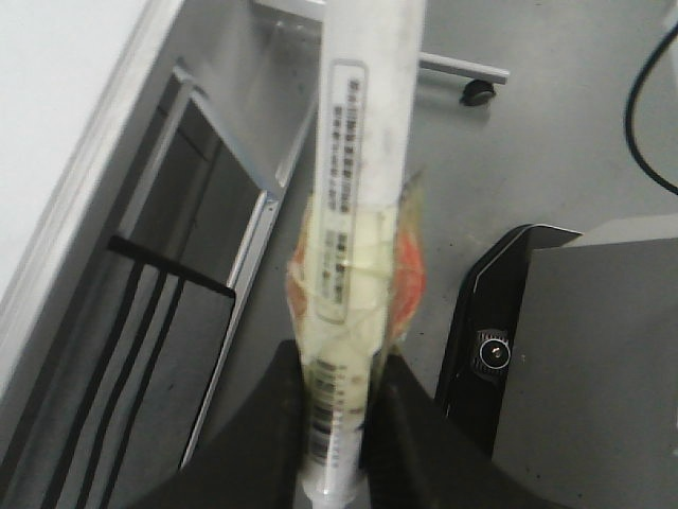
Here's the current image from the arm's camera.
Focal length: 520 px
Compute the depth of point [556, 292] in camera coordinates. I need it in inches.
30.2in
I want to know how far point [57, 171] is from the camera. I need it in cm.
27.6cm
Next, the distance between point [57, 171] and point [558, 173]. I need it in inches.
40.2in
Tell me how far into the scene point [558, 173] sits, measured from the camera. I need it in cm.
109.5cm
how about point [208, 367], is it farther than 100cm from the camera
No
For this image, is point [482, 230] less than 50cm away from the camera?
No
